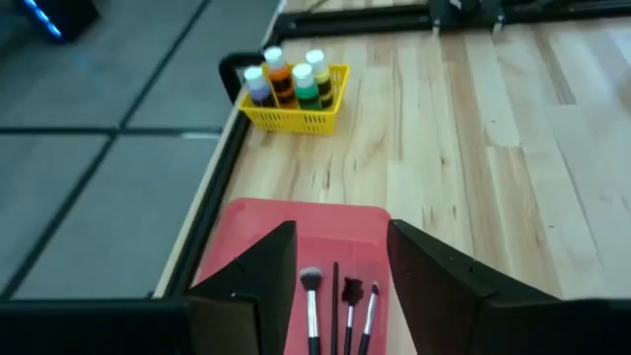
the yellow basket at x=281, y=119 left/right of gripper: Left.
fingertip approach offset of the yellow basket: 389 millimeters.
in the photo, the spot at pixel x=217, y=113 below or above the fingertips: Above.
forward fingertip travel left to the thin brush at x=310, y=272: 200 millimeters.
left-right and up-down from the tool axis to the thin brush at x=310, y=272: Left: 19 millimeters; down: 160 millimeters.
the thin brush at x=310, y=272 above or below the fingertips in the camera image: Below.
